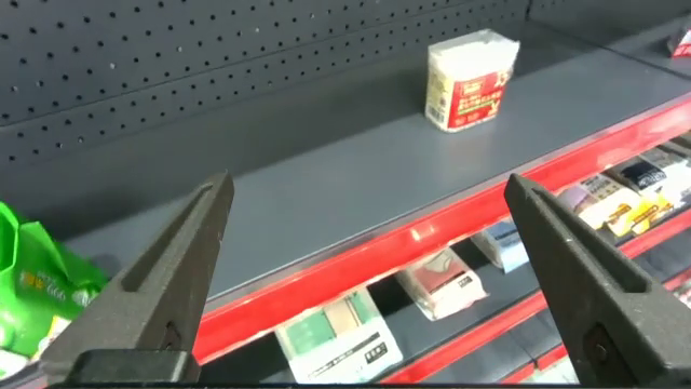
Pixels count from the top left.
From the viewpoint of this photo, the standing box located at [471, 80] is 34.5 centimetres away.
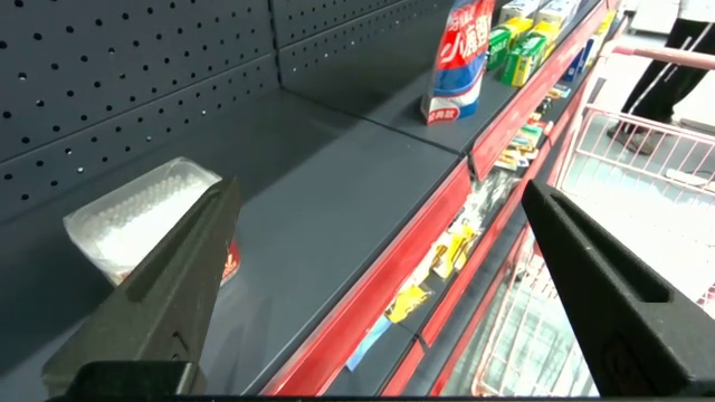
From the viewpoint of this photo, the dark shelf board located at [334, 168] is 40.2 centimetres away.
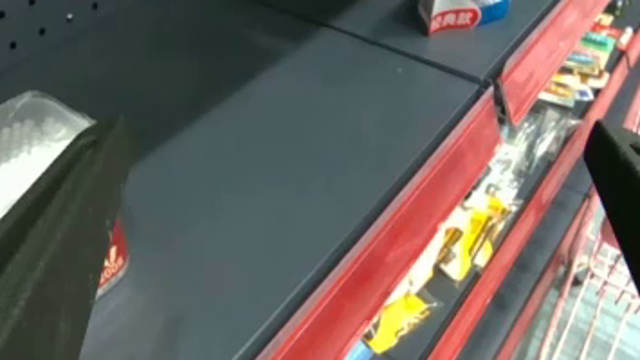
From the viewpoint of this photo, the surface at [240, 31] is 47.7 centimetres away.
